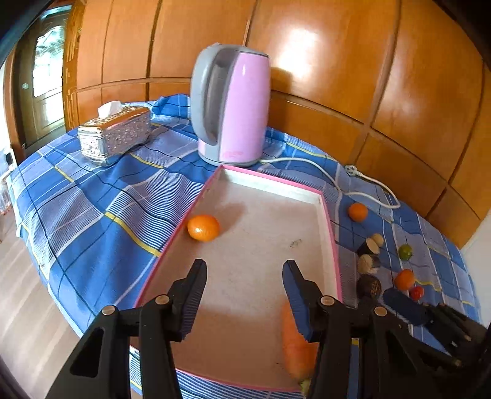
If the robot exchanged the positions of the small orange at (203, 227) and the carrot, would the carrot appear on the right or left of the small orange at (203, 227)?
left
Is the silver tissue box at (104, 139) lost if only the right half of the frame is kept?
yes
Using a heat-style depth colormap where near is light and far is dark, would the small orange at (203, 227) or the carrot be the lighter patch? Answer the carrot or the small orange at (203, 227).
the carrot
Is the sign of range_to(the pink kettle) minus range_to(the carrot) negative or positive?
positive
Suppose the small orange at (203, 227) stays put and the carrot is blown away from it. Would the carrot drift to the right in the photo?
yes
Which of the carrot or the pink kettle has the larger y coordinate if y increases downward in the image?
the carrot
